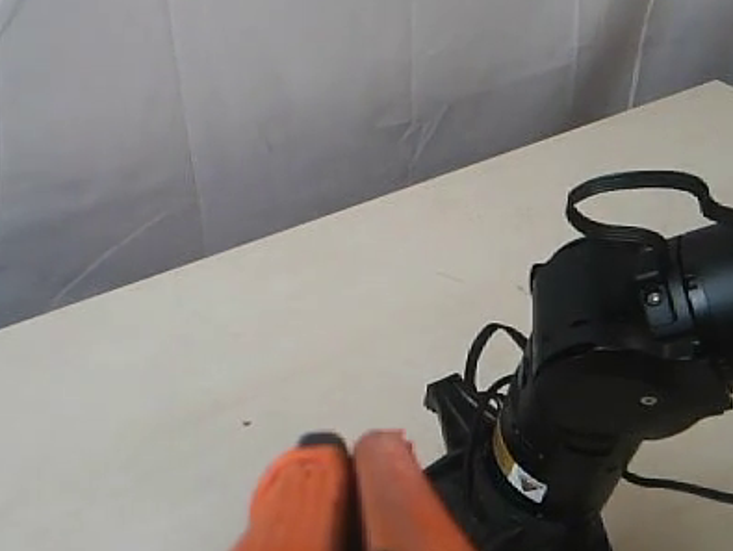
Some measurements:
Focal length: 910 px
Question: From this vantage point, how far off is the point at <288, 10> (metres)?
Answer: The camera is 0.849 metres from the point at <288, 10>.

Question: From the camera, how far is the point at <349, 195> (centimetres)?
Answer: That's 102.0 centimetres.

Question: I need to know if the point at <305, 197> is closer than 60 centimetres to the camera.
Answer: no

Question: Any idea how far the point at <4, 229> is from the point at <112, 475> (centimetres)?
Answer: It comes to 32.7 centimetres.

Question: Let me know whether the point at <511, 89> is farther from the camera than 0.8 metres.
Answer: yes

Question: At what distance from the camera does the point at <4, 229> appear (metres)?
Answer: Approximately 0.831 metres.

